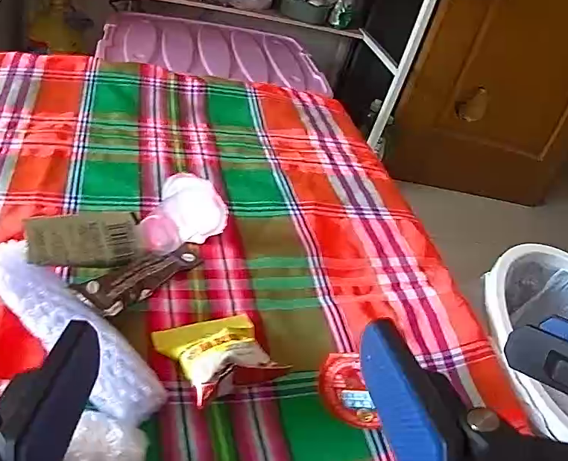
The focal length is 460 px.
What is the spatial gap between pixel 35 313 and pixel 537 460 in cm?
20.0

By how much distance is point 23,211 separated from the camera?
0.257m

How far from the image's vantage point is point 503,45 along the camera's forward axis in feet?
3.767

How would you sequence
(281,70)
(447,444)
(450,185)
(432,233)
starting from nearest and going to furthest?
(447,444) → (281,70) → (432,233) → (450,185)

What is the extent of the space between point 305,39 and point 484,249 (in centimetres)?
84.3

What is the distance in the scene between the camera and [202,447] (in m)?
0.194

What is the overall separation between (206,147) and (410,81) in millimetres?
1021

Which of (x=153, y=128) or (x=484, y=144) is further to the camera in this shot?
(x=484, y=144)

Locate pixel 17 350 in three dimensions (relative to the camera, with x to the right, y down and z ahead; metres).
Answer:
(-0.130, 0.062, 0.195)

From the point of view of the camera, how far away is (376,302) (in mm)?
295

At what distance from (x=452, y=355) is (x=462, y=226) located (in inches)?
46.39

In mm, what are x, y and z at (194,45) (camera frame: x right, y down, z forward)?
(-204, -435, 1001)

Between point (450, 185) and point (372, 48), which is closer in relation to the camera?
point (372, 48)

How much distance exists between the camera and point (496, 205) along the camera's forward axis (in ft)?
5.062

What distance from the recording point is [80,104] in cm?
35.8

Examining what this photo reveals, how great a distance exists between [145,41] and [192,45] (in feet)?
0.363

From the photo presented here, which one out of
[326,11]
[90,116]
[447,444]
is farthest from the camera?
[326,11]

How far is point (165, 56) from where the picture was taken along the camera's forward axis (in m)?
0.916

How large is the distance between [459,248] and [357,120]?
1.589 feet

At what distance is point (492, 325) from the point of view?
323mm

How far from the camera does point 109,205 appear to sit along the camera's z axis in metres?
0.289

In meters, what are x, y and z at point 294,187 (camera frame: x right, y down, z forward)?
(0.009, -0.034, 0.361)

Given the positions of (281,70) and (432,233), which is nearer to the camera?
(281,70)
